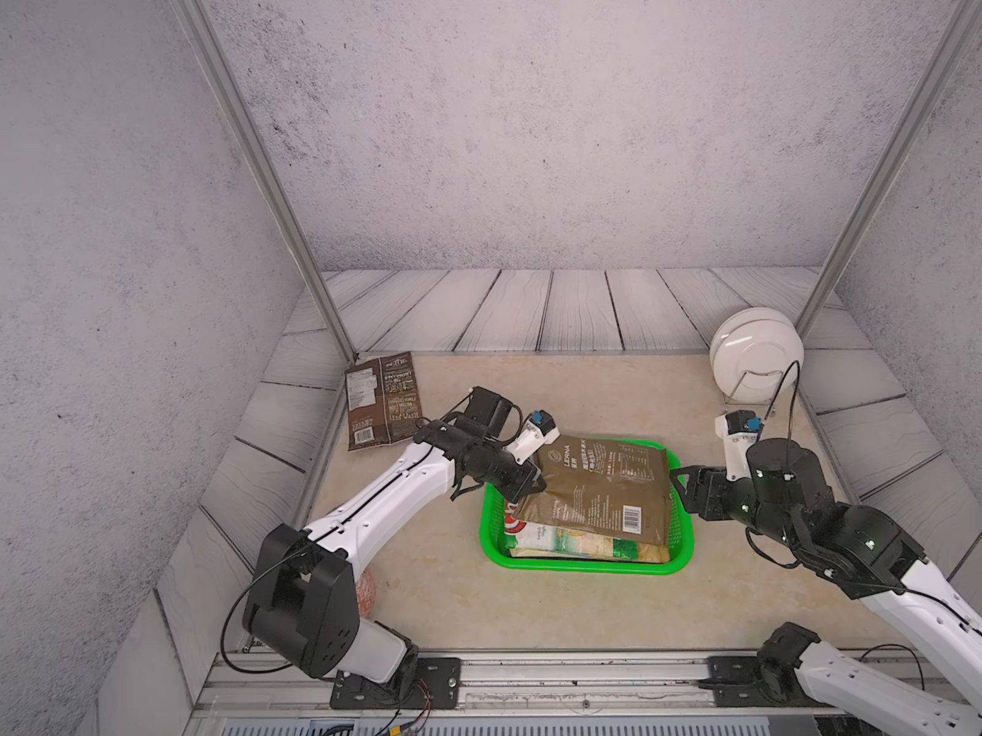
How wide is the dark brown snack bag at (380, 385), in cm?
16.8
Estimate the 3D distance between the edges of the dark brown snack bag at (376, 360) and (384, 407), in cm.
15.6
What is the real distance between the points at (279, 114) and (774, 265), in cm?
105.7
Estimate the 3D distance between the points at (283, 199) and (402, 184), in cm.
24.0
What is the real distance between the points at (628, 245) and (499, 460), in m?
0.60
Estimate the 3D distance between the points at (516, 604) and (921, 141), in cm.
110.4
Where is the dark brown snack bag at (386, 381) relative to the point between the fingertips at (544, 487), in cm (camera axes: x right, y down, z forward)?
-39.2, -19.0, 34.0
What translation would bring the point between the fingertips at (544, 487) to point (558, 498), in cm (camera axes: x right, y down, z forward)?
2.6, 1.7, -0.4
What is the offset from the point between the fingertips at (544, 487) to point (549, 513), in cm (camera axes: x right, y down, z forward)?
1.0, 4.4, -0.4
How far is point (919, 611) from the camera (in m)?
0.42
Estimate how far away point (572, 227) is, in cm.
99.6
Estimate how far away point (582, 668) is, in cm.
76.9
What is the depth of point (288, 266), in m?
1.01
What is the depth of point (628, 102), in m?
0.82
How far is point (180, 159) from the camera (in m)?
0.69
